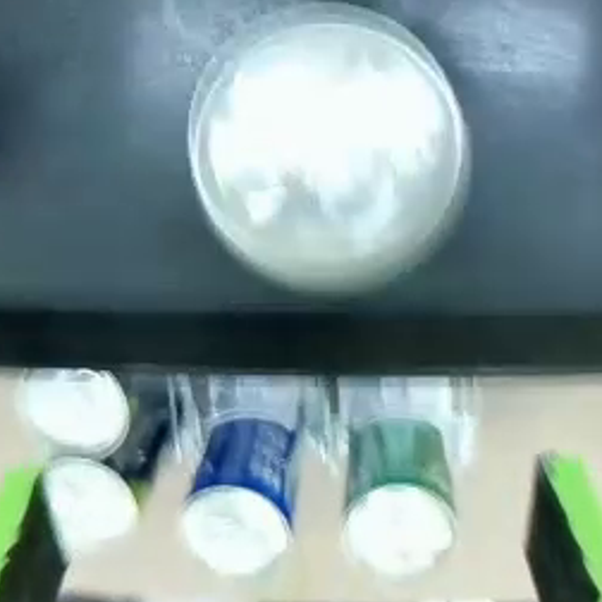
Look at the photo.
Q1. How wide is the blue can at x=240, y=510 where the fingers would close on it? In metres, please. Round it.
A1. 0.04 metres

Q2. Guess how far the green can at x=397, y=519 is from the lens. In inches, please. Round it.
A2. 14 inches

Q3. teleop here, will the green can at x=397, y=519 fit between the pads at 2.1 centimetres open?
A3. no

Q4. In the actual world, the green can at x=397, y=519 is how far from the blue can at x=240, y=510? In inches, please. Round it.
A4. 3 inches

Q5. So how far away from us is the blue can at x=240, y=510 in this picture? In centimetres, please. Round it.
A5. 36 centimetres

